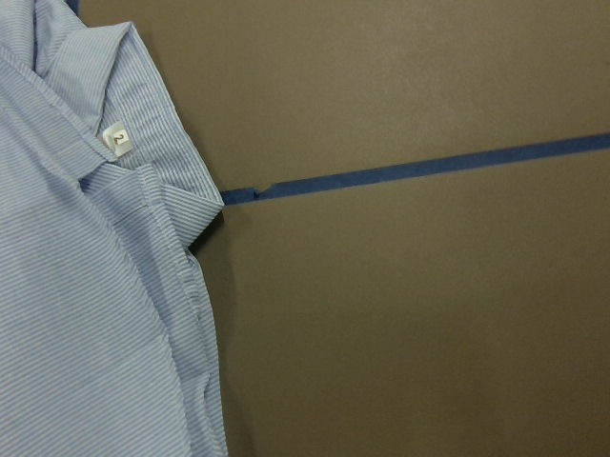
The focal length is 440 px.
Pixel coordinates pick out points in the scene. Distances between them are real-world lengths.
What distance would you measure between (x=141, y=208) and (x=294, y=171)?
9.6 centimetres

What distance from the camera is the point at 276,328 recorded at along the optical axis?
25.8 centimetres

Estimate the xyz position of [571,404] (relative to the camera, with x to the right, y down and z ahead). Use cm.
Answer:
(14.0, 9.4, 23.2)

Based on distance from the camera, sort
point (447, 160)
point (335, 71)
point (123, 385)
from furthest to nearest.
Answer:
point (335, 71) → point (447, 160) → point (123, 385)

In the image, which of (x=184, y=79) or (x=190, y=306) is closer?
(x=190, y=306)

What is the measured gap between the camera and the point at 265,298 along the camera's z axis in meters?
0.26

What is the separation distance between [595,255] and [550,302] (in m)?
0.04

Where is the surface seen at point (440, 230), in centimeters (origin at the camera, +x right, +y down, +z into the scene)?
(8.0, 0.2, 26.2)

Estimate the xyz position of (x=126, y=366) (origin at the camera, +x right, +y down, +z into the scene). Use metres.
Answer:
(-0.100, 0.077, 0.244)

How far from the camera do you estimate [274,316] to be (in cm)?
26.0

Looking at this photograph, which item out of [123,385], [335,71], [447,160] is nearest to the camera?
[123,385]

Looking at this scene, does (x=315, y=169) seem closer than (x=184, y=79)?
Yes

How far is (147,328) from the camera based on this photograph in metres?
0.25

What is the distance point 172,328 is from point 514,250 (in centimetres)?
20.1

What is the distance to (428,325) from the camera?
0.25 metres

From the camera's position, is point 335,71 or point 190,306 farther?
point 335,71

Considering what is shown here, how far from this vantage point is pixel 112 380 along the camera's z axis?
241 mm

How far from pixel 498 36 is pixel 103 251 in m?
0.28

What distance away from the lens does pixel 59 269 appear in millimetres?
255

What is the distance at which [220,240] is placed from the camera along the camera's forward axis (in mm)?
275

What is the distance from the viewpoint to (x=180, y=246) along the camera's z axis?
25.5 cm

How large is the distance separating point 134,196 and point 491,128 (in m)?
0.22

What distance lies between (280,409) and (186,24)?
270mm
